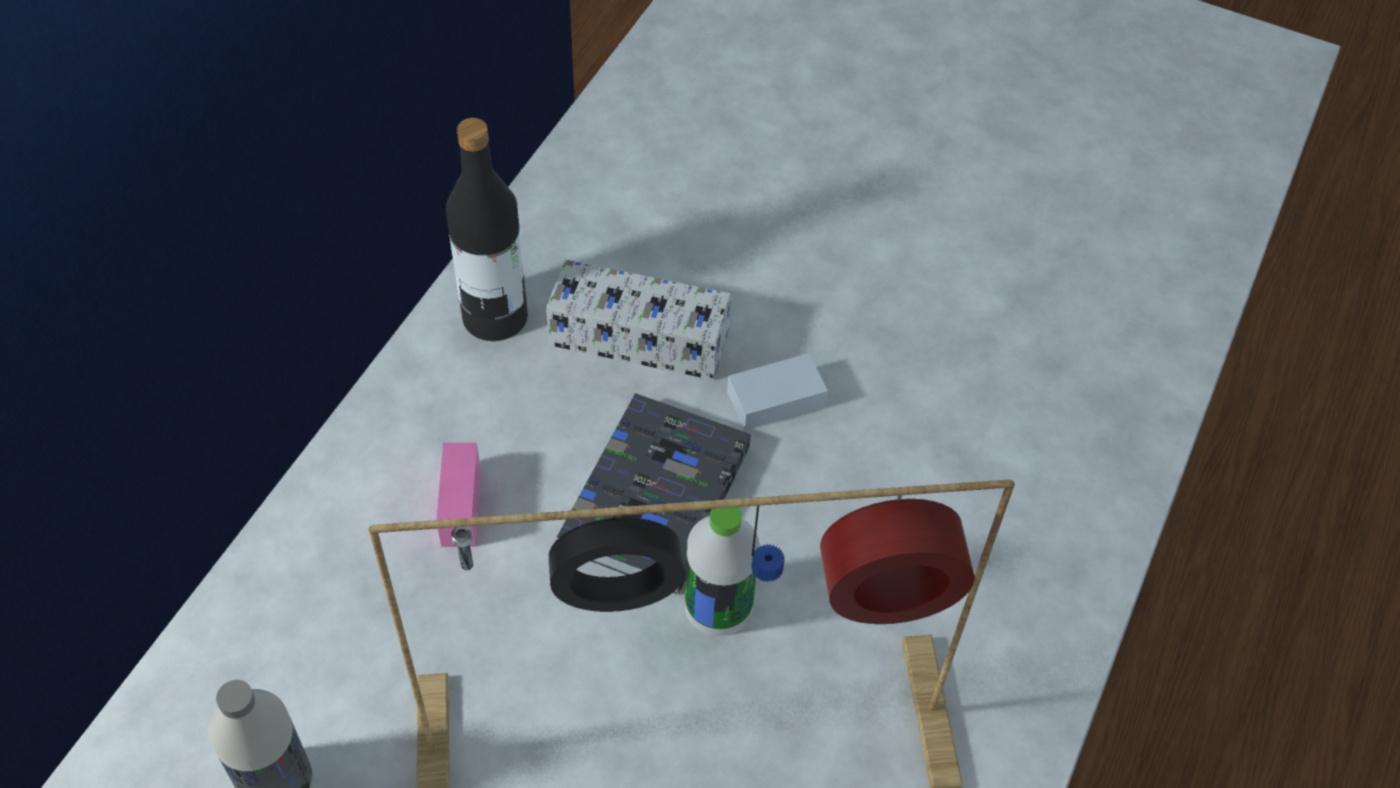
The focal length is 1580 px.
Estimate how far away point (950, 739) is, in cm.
152.6
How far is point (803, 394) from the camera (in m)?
1.740
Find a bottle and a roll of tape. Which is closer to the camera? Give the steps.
Bottle: pixel (257, 739), depth ≈ 135.6 cm
Roll of tape: pixel (611, 543), depth ≈ 118.3 cm
Depths: 118.3 < 135.6
Closer to the camera: roll of tape
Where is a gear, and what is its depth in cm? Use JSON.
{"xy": [767, 563], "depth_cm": 125.9}
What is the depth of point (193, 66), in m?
1.862
